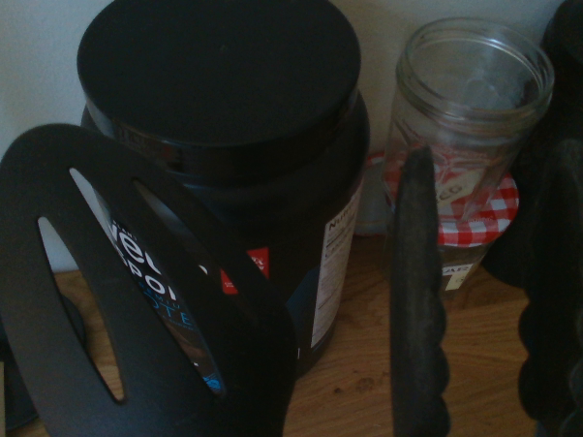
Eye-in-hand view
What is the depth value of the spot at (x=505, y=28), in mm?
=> 316 mm.
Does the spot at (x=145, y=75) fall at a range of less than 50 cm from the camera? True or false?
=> True.
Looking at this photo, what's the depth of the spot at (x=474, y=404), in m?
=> 0.380 m.
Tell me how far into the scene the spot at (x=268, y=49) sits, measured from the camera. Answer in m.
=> 0.230 m.
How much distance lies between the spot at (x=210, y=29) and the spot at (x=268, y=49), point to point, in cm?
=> 2.5 cm.
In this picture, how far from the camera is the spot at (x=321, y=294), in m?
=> 0.304 m.
